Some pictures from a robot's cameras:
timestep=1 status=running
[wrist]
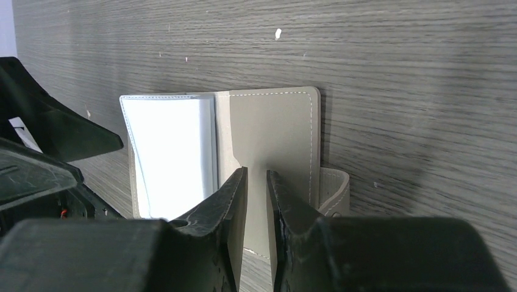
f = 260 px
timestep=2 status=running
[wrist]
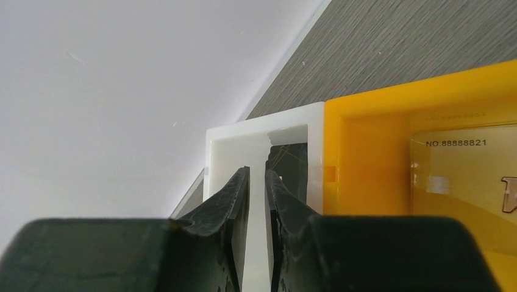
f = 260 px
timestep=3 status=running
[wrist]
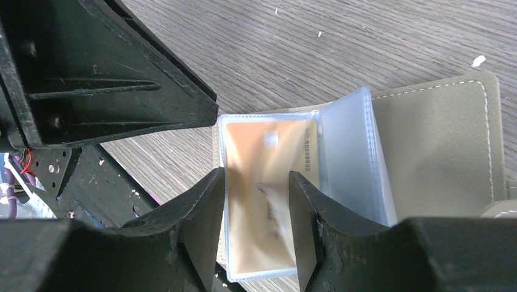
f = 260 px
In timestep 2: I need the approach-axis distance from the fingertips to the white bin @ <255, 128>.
Around 3 cm.
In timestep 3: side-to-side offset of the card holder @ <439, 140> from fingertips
Right 9 cm.
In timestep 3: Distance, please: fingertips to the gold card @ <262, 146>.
Around 2 cm.
